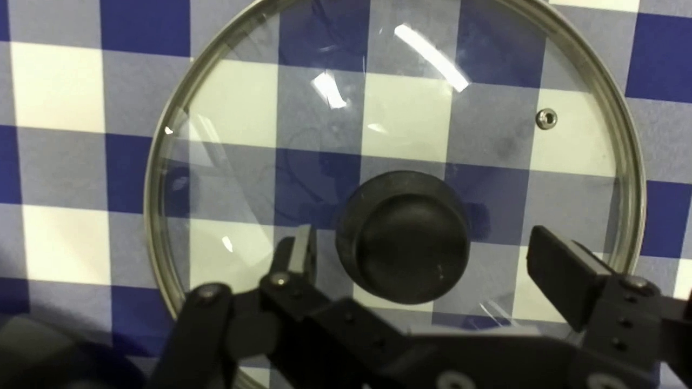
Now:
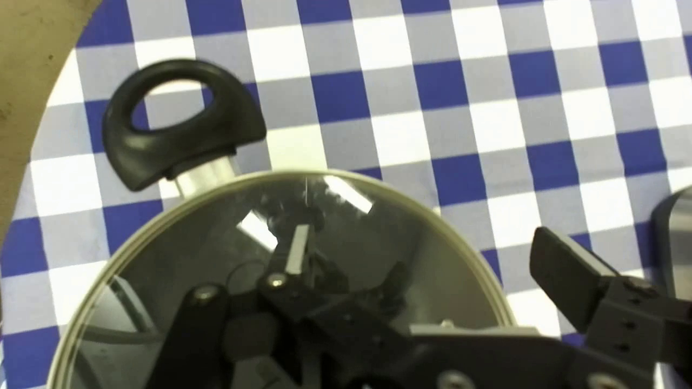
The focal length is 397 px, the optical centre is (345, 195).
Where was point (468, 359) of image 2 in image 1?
on the gripper
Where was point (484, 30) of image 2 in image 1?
[408, 105]
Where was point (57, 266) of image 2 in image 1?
out of view
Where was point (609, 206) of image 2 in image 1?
out of view
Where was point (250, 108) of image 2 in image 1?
out of view
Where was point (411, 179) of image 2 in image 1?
hidden
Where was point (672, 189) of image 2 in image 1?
out of view
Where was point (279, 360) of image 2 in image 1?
on the gripper
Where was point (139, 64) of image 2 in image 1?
out of view
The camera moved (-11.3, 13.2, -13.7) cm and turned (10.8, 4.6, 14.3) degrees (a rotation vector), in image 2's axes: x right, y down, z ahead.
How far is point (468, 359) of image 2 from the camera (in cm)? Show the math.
In image 1: it moves with the camera, so can't triangulate
Estimated depth ~ 8.8 cm
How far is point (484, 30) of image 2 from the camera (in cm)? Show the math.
In image 1: (408, 105)
Lens distortion: small
Corrected for the turn = (408, 105) rotated by (-10.8, -4.6, -14.3) degrees = (360, 173)
Shift in y = 173 - 30 = 143 px
Pixels from centre = 173 - 195 = -22 px
Depth = (focal length * move down - pixels from centre * move ahead) / shift = (397 * 13.2 - (-22) * (-13.7)) / 143 = (5240.4 - 301.4) / 143 = 4939 / 143 = 34.5 cm
